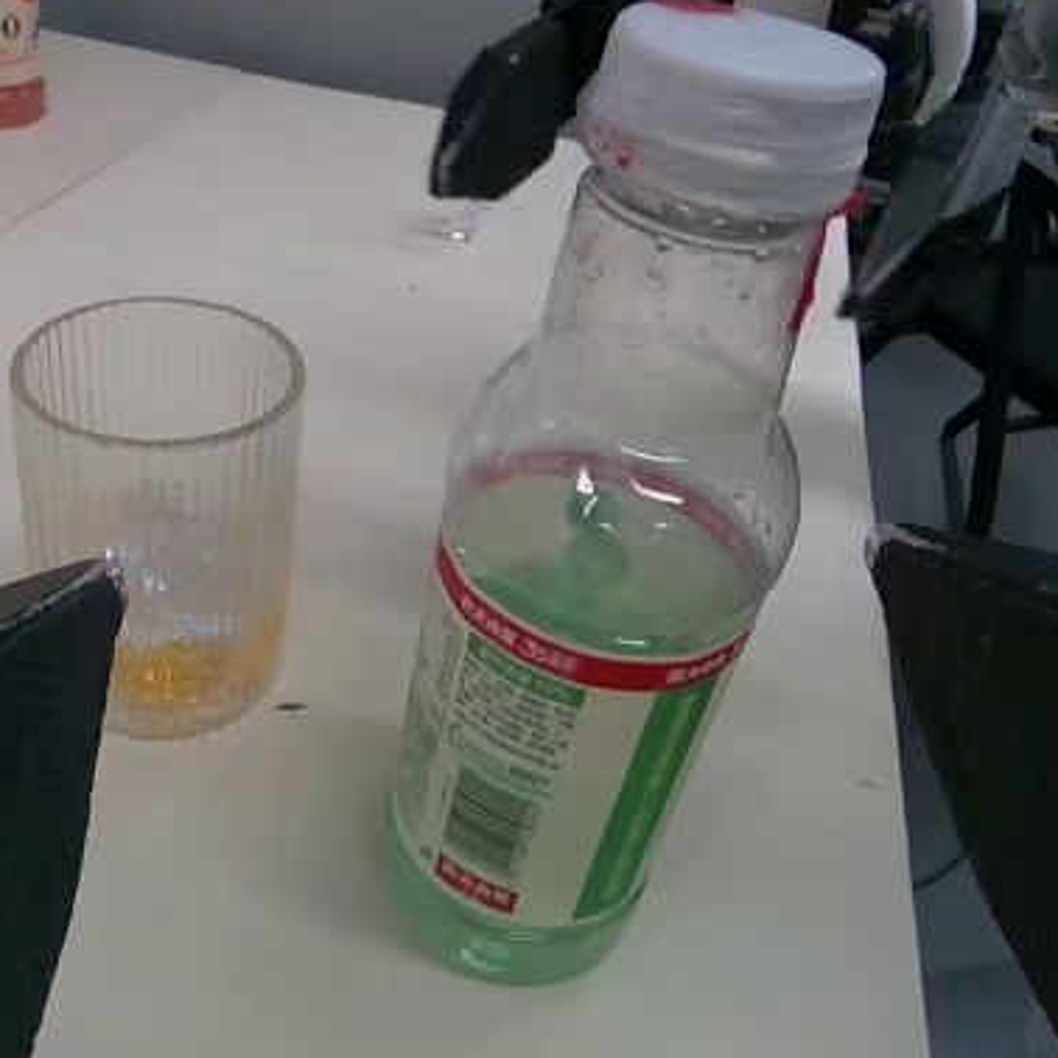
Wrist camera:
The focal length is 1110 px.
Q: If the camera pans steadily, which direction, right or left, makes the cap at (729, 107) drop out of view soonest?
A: Left
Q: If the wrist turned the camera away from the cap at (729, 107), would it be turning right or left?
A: Left
